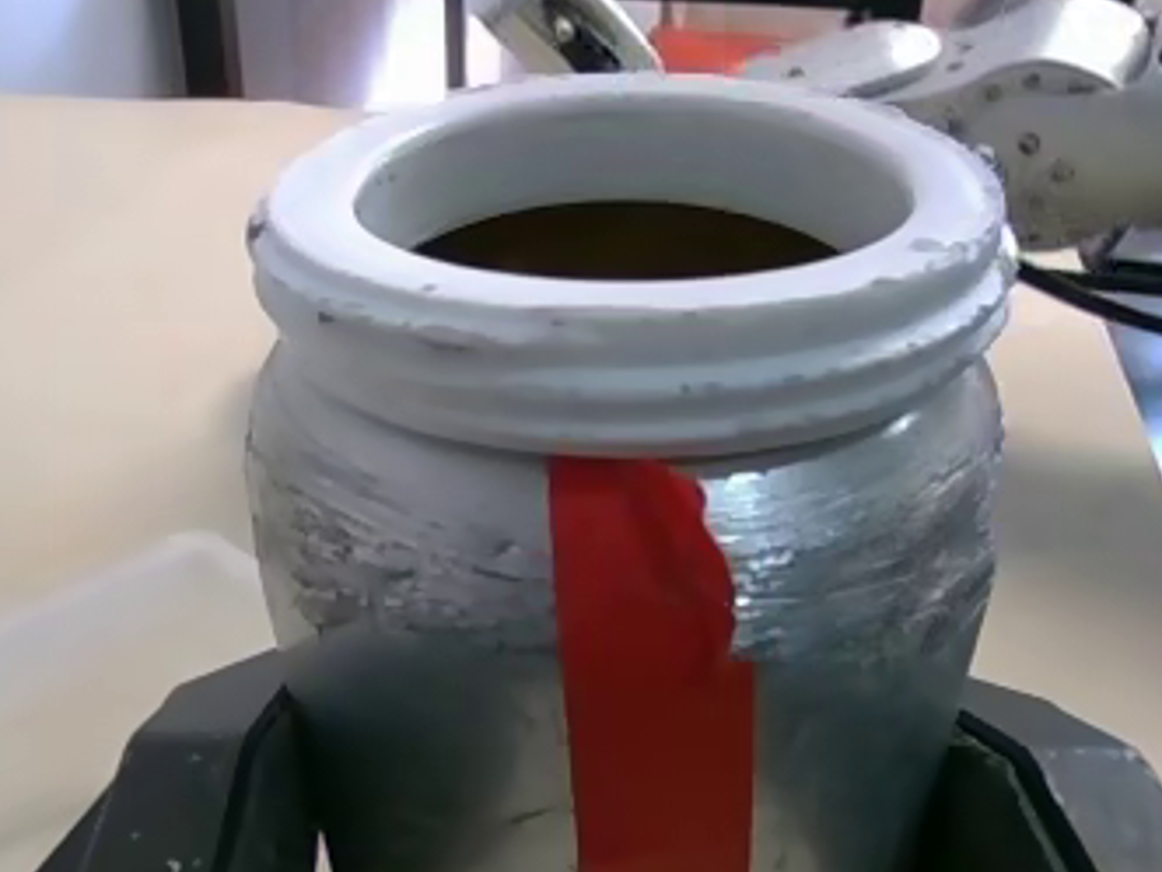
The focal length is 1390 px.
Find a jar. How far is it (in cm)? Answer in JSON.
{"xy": [729, 281], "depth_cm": 6.6}
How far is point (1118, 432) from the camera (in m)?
0.428
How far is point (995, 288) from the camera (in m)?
0.071
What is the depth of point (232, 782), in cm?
7.6
